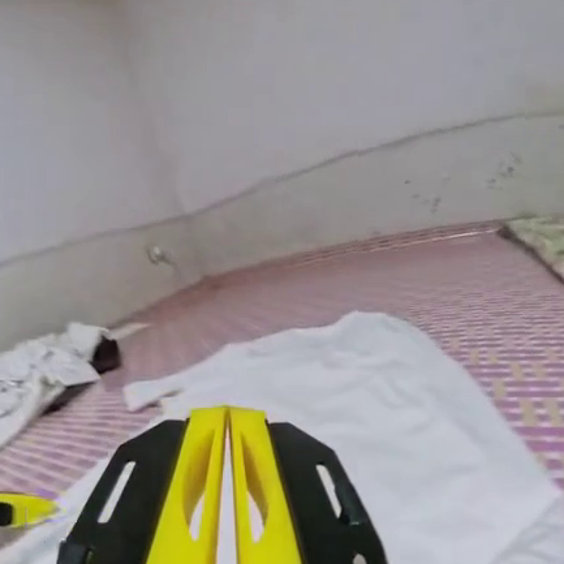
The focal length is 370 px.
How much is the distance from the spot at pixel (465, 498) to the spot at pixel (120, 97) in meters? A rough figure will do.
2.5 m

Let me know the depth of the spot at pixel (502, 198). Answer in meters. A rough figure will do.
1.6 m

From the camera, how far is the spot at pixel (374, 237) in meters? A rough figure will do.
1.9 m

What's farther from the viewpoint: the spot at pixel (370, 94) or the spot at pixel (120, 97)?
The spot at pixel (120, 97)

